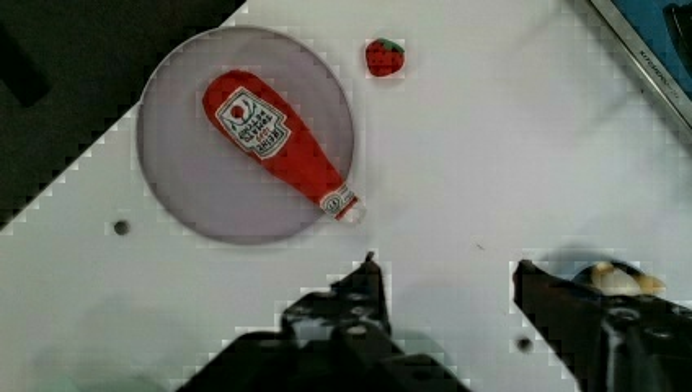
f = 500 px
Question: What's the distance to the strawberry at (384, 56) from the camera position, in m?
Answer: 0.565

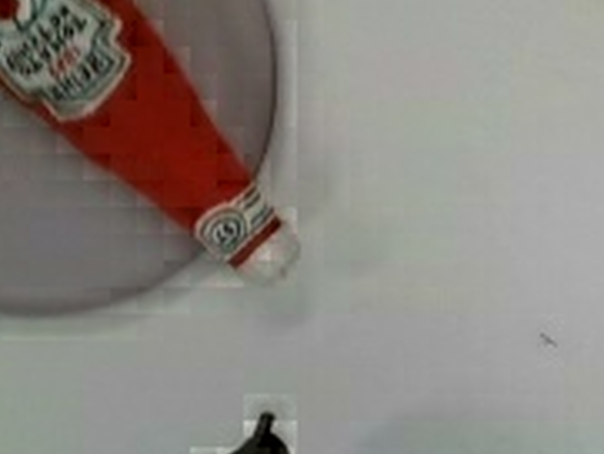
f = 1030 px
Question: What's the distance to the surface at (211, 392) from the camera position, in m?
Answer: 0.512

